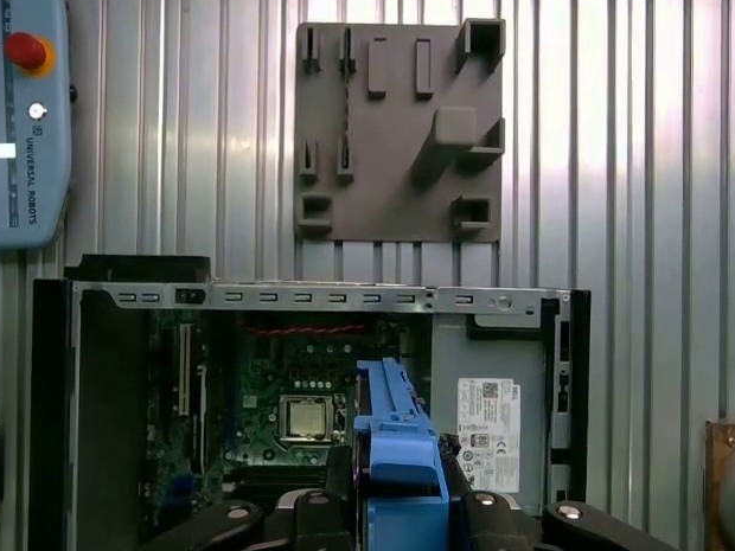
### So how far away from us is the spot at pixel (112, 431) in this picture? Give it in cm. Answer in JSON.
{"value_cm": 36.0}

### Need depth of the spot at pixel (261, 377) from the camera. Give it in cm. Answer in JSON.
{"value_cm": 45.0}

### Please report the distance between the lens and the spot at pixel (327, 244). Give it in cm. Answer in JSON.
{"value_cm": 47.0}

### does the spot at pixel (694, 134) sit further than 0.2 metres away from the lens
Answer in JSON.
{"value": true}

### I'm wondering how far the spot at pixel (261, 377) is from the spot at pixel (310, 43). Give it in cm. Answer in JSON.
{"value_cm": 32.7}

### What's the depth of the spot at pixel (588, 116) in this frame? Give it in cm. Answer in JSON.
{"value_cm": 48.1}

